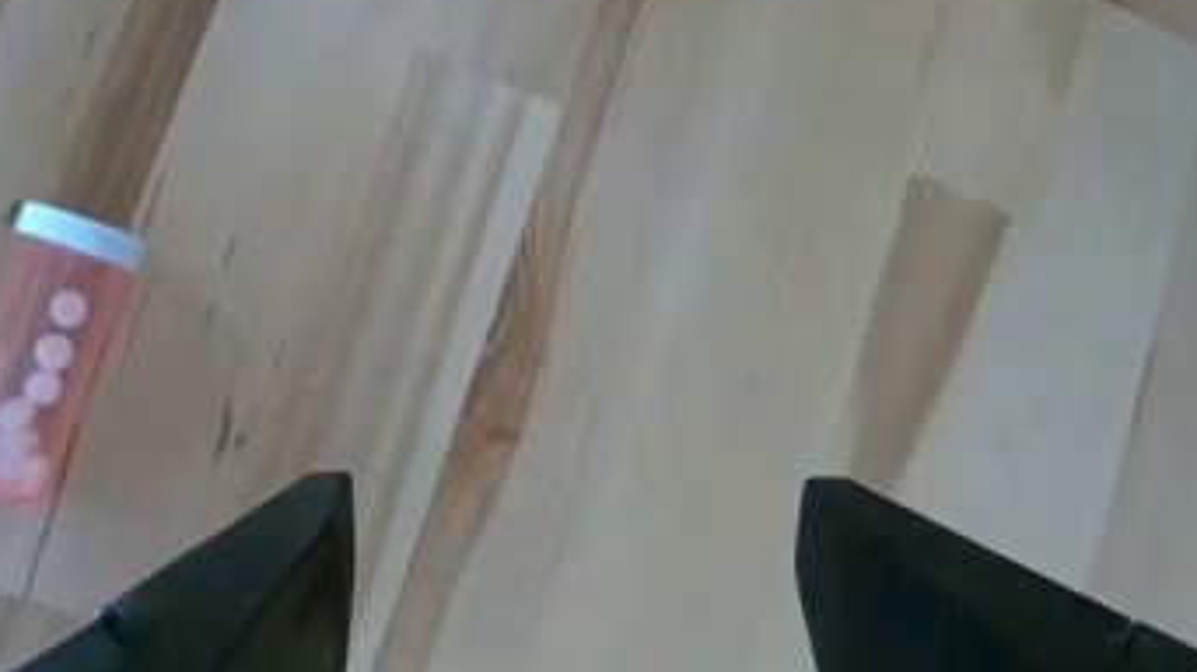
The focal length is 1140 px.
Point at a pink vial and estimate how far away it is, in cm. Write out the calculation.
Position in the image: (61, 306)
Opposite edges: (5, 503), (87, 217)
Size in the image = sqrt((87 - 5)^2 + (503 - 217)^2) = 298 px
True size ≈ 6.6 cm
Distance = focal length * true size / size in the image = 1140 * 6.6 / 298 = 25.2 cm
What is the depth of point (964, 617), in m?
0.078
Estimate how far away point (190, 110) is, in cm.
27.0
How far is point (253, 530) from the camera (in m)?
0.090
